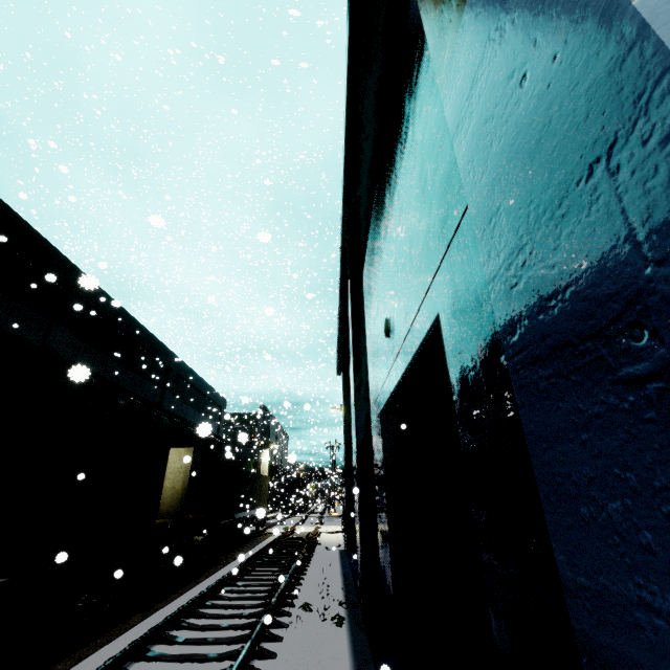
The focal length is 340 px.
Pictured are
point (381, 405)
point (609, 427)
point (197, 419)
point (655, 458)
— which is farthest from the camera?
point (197, 419)

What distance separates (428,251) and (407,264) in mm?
1120

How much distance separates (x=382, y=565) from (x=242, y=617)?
3563mm

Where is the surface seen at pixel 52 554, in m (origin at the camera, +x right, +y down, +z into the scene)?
(-5.21, 4.05, 6.19)

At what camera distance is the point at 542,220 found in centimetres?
112

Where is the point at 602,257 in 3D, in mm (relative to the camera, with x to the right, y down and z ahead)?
(701, -205, 878)

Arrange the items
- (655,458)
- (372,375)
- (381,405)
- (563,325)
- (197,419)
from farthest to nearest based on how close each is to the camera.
(197,419) > (372,375) > (381,405) > (563,325) > (655,458)

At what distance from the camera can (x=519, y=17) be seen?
4.09ft

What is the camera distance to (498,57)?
1402mm

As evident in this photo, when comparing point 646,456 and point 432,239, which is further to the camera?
point 432,239

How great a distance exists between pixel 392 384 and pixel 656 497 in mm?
5991

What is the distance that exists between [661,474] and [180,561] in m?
8.65

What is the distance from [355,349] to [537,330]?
1006cm

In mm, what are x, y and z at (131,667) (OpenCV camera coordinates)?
(-3497, 5709, 5754)

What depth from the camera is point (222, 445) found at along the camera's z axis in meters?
15.6

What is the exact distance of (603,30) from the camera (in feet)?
2.85

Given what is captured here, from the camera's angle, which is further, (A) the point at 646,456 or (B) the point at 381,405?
(B) the point at 381,405

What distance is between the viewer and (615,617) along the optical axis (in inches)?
33.5

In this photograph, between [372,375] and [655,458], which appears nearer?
[655,458]

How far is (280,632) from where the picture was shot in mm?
7117

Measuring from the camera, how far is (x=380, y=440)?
832 cm

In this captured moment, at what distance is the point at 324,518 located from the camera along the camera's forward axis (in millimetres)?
41219

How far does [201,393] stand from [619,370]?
28.2 metres
